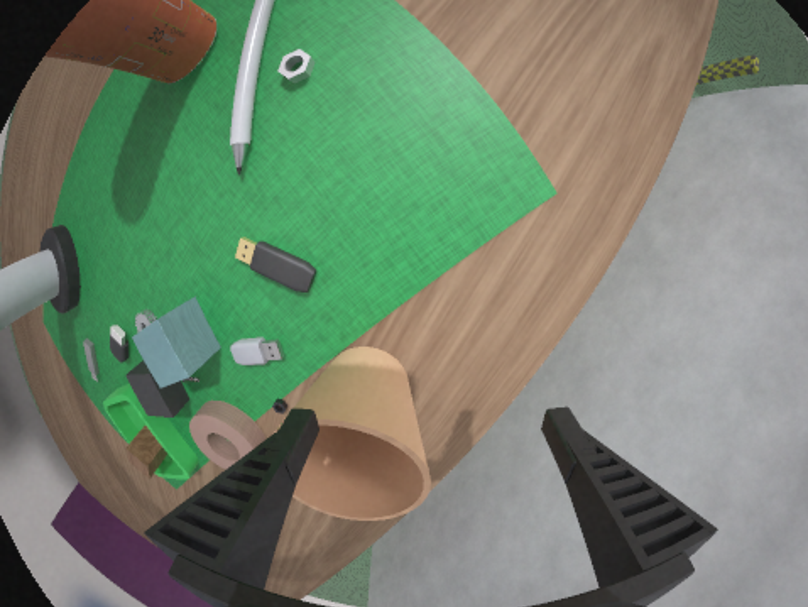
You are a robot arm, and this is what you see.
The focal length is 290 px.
Determine if the marker is positioned left of the end effector. Yes
How much should the hand move in the plane perpendicular to the gripper's axis to point right at the cup, in centimeters? Left 4.1 cm; down 6.6 cm
fingers to the gear how far
(Unit: centimeters) 22.3 cm
Which side would I find the roll of tape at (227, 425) on relative to my fingers, left or right? Left
From the jaws, how far left or right is the plug at (256, 350), in centimeters? Left 10.5 cm
Which of the nut at (293, 61) and the plug at (276, 264) has the smaller distance to the fingertips? The plug
